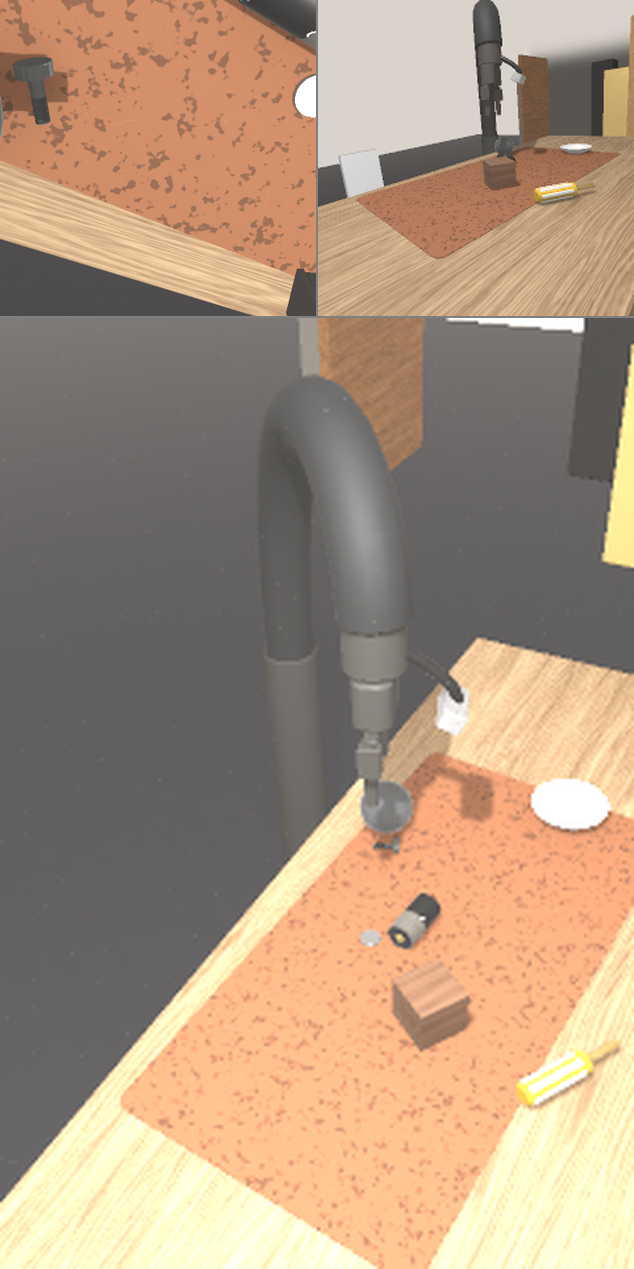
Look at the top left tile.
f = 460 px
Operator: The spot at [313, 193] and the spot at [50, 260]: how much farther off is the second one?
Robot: 75.3 centimetres
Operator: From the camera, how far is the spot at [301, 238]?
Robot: 29.2 centimetres
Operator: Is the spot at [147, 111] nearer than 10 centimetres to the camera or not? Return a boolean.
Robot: false
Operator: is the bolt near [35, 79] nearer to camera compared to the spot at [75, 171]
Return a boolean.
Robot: true
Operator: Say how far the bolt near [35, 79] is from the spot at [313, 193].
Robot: 17.3 centimetres
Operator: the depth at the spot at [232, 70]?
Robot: 24.0 centimetres
